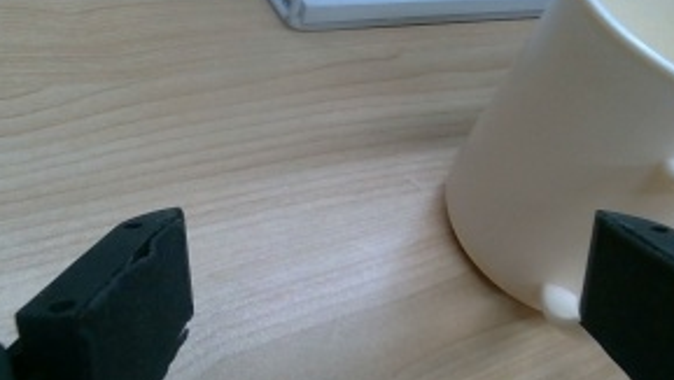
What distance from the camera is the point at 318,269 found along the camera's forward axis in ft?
0.539

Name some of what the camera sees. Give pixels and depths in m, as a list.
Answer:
- mug [647, 127]: 0.114 m

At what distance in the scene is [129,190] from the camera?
0.168m

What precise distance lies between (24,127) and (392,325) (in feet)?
0.465

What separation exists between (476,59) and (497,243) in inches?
5.54

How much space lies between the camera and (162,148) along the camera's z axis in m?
0.182

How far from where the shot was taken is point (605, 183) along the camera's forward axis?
126 millimetres

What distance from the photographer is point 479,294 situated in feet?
0.563

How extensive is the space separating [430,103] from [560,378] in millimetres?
129

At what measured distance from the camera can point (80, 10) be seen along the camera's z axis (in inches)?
8.72

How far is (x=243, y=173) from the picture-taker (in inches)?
7.21

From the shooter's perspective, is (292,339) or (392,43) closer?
(292,339)

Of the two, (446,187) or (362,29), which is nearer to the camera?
(446,187)

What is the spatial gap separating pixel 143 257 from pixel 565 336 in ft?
0.479

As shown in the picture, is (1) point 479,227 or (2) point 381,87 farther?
(2) point 381,87

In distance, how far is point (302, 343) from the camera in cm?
14.7

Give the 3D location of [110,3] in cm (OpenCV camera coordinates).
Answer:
(-10.2, -8.4, 22.9)

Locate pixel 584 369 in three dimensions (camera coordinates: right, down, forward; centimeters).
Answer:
(8.0, 5.8, 16.2)
